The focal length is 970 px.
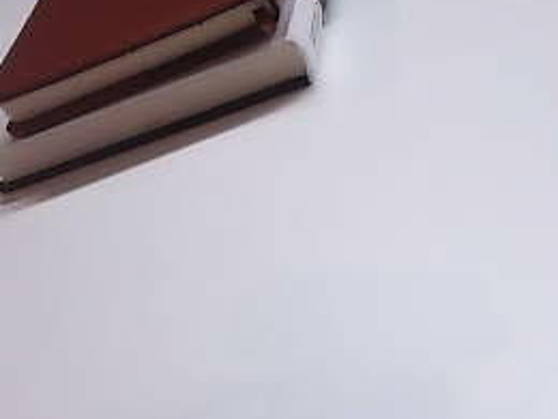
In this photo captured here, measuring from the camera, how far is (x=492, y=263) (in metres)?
0.299

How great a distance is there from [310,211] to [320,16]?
14.9 cm

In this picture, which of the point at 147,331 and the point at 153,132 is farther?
the point at 153,132

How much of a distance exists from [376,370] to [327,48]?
0.217 m

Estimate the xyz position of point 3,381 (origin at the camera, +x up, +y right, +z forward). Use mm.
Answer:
(-65, -104, 382)

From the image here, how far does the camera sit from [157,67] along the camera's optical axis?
0.460 metres

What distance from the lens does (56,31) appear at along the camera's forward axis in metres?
0.510

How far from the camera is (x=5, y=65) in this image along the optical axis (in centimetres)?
50.5

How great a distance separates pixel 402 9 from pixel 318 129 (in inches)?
3.45

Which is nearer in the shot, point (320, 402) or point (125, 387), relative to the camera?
point (320, 402)

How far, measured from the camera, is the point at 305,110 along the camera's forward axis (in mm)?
429

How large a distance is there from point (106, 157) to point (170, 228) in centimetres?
9.4

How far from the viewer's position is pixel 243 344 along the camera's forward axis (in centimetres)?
32.8

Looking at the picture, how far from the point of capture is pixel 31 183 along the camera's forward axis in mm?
504

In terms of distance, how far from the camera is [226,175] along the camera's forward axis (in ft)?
1.376

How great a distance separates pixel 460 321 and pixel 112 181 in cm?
22.7

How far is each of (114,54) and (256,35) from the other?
65 millimetres

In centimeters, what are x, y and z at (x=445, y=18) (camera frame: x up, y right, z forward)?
(8.5, 7.4, 43.3)

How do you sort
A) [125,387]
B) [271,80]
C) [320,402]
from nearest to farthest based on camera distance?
1. [320,402]
2. [125,387]
3. [271,80]

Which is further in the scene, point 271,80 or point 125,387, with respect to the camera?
point 271,80

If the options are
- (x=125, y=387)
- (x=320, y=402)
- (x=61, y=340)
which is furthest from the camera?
(x=61, y=340)

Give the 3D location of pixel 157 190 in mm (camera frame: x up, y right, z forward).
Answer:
(8, -53, 438)

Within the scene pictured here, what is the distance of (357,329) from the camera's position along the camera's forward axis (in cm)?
30.6
